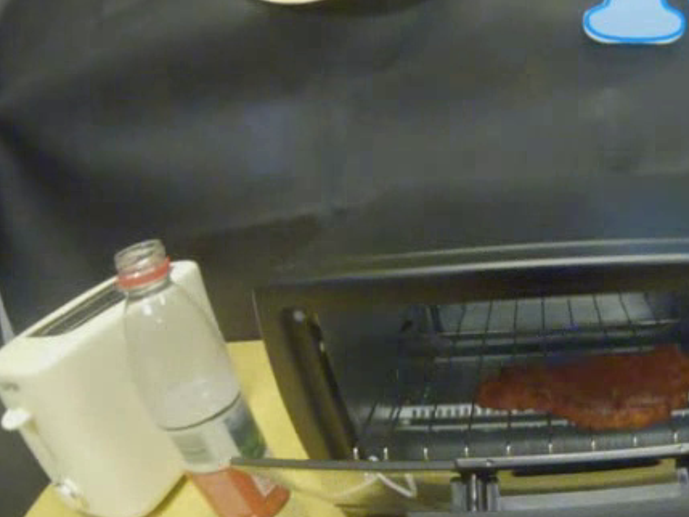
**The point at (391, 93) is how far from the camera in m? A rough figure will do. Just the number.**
0.60

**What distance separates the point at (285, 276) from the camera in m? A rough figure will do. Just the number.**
0.26

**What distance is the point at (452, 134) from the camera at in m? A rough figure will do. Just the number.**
0.59

